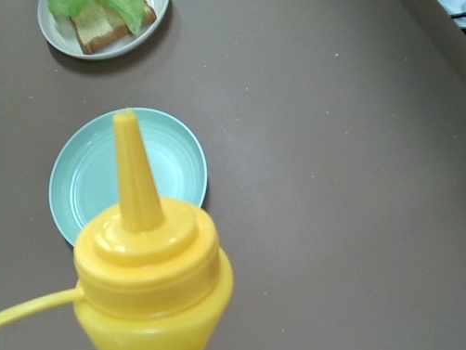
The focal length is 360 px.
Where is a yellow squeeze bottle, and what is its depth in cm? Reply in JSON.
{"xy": [156, 282], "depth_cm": 8.9}
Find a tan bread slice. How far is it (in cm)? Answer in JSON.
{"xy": [98, 23], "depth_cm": 50.7}
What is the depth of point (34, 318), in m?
0.43
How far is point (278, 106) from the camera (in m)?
0.46
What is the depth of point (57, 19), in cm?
52.3
